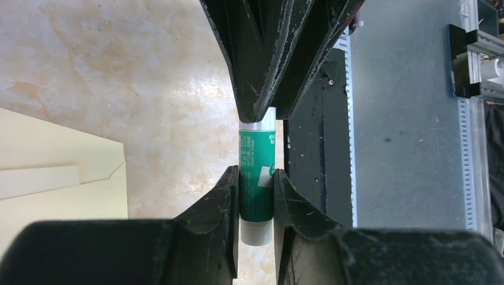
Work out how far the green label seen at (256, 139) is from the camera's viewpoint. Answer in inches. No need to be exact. 5 in
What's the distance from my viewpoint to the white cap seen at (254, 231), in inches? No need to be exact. 5 in
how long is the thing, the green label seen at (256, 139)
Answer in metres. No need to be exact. 0.05 m
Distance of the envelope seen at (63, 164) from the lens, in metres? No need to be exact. 0.24 m
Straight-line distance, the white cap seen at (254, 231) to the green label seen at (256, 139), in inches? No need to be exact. 2 in
